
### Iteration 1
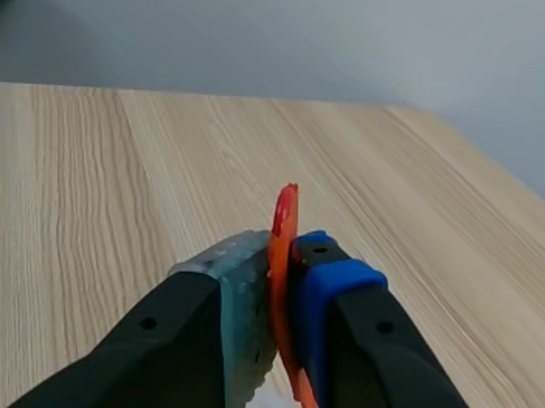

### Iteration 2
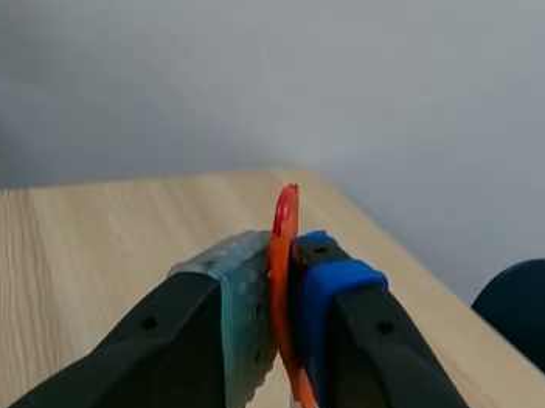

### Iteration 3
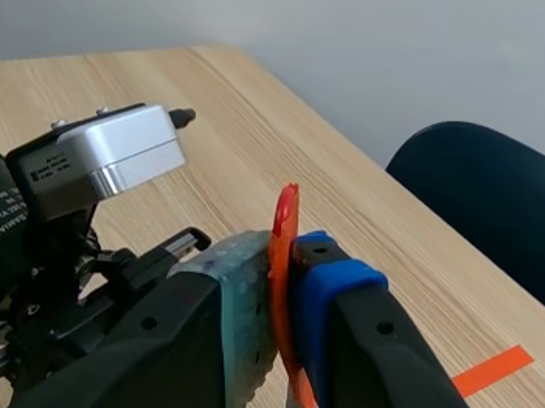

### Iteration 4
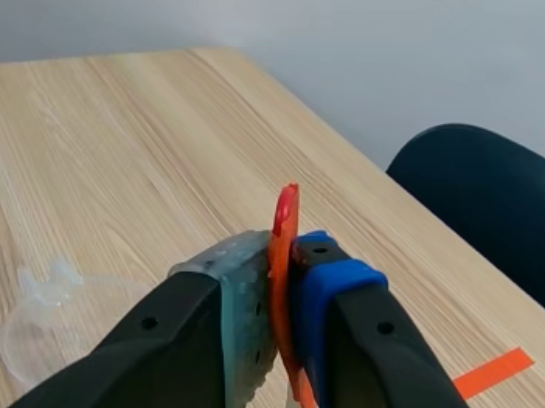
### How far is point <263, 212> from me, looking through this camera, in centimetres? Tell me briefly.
Around 62.8 centimeters.

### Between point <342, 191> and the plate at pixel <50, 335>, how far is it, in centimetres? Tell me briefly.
Just about 33.8 centimeters.

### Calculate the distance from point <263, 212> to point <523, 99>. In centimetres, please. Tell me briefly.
54.6 centimeters or so.

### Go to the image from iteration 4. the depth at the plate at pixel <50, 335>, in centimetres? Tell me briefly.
Roughly 46.7 centimeters from the viewpoint.

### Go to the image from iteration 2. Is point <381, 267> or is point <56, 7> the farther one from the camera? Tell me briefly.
The farther one is point <56, 7>.

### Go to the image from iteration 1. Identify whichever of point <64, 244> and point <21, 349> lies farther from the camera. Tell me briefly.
I think point <64, 244>.

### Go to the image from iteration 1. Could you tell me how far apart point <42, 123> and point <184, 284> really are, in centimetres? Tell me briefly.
About 50.7 centimeters, straight-line.

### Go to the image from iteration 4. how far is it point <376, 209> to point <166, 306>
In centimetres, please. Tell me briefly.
57.4 centimeters or so.

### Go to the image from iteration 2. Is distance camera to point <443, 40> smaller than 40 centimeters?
no

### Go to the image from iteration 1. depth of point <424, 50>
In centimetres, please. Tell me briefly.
I'd say 75.2 centimeters.

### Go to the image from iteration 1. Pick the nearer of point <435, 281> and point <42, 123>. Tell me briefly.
point <435, 281>

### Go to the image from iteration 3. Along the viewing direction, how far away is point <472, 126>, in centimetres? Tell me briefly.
Maybe 67.6 centimeters.

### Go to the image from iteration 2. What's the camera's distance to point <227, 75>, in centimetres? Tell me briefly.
I'd estimate 89.5 centimeters.

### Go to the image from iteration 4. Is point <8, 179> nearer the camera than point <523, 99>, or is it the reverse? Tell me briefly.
Going with point <8, 179>.

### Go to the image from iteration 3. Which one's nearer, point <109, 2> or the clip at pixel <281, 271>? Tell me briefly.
The clip at pixel <281, 271>, it seems.

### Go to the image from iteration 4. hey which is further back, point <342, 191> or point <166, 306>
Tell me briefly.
Point <342, 191> is further.

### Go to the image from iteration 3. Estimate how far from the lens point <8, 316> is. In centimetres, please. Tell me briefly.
Maybe 27.5 centimeters.

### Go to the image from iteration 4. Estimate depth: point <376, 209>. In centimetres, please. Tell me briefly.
65.1 centimeters.

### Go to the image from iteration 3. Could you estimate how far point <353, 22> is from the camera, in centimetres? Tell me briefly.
Looks like 91.3 centimeters.

